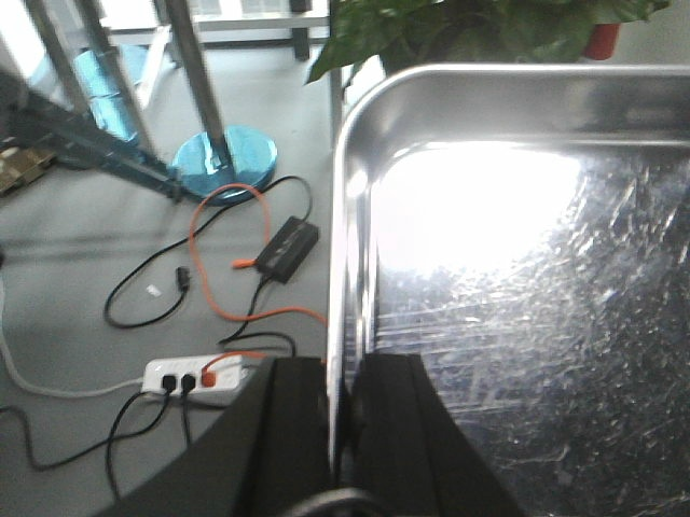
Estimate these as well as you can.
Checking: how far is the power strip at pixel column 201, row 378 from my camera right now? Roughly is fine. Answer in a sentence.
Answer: Along the camera's viewing axis, the power strip at pixel column 201, row 378 is 1105 mm out.
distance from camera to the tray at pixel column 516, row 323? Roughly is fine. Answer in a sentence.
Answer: In camera coordinates, the tray at pixel column 516, row 323 has a depth of 195 mm.
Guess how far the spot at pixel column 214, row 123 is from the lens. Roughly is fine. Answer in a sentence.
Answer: The spot at pixel column 214, row 123 sits 1373 mm from the camera.
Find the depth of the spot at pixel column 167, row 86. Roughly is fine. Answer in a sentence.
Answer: The camera depth at the spot at pixel column 167, row 86 is 1834 mm.
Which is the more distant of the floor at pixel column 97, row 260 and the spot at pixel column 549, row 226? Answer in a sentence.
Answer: When the floor at pixel column 97, row 260 and the spot at pixel column 549, row 226 are compared by camera distance, the farther is the floor at pixel column 97, row 260.
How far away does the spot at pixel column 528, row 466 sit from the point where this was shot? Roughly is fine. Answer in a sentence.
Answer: Looking through the camera, the spot at pixel column 528, row 466 is about 175 mm away.
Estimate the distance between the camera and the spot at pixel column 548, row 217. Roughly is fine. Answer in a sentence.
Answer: The camera sees the spot at pixel column 548, row 217 at a depth of 214 mm.
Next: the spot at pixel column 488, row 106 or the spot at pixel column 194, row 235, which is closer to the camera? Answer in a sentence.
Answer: From the camera's viewpoint, the closer of the spot at pixel column 488, row 106 and the spot at pixel column 194, row 235 is the spot at pixel column 488, row 106.
